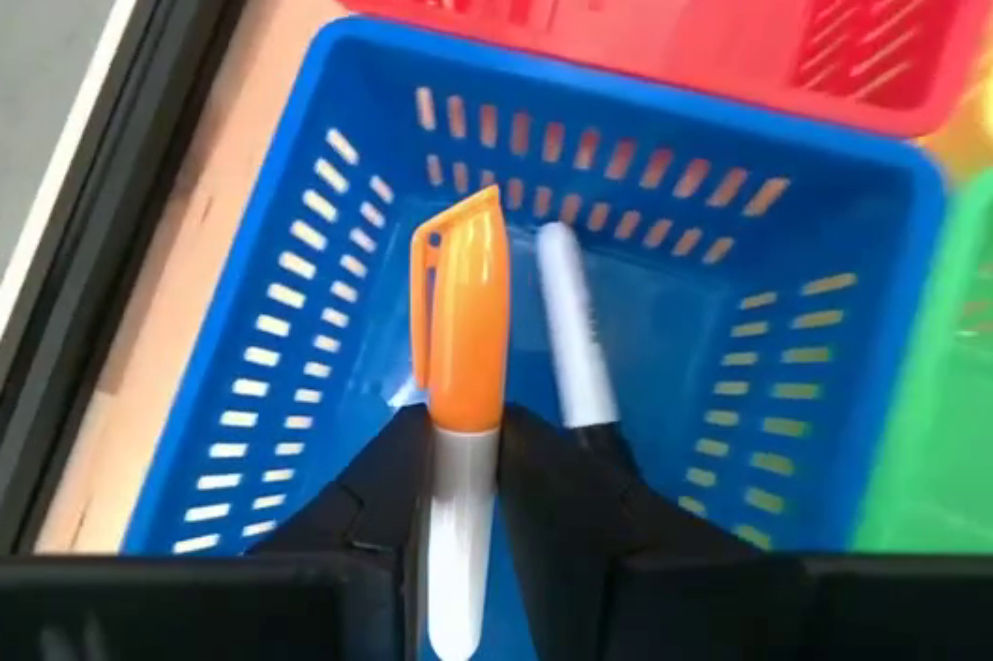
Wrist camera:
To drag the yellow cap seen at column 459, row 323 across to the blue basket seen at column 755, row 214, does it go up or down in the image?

up

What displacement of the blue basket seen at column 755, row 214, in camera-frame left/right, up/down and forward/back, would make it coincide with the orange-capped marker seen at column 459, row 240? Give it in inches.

2.4 inches to the left; 0.4 inches down; 1.1 inches back

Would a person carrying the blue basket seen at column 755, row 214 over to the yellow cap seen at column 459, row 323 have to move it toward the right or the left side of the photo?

left

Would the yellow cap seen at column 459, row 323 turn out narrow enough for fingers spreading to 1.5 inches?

yes

